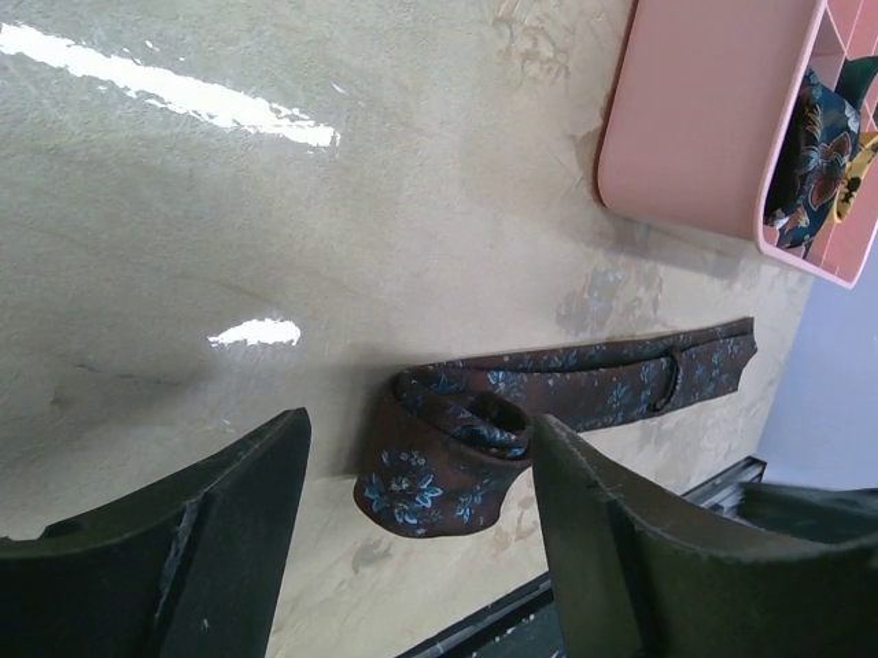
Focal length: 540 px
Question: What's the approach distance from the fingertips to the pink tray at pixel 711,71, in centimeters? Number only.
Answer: 15.0

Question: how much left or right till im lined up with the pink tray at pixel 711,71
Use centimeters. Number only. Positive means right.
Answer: 12.1

